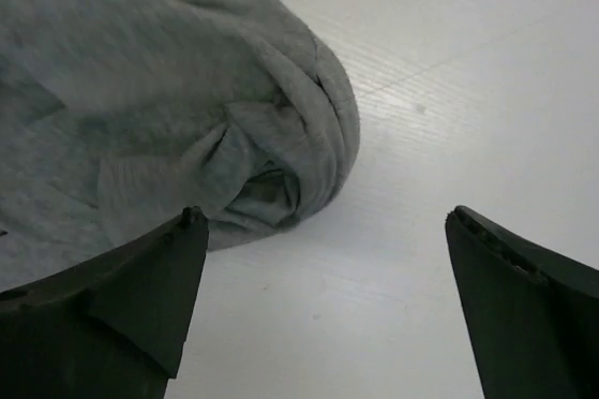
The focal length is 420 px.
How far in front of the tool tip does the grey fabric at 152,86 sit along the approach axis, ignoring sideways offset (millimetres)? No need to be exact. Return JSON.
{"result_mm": 104}
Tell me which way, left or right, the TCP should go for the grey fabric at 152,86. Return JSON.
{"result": "left"}
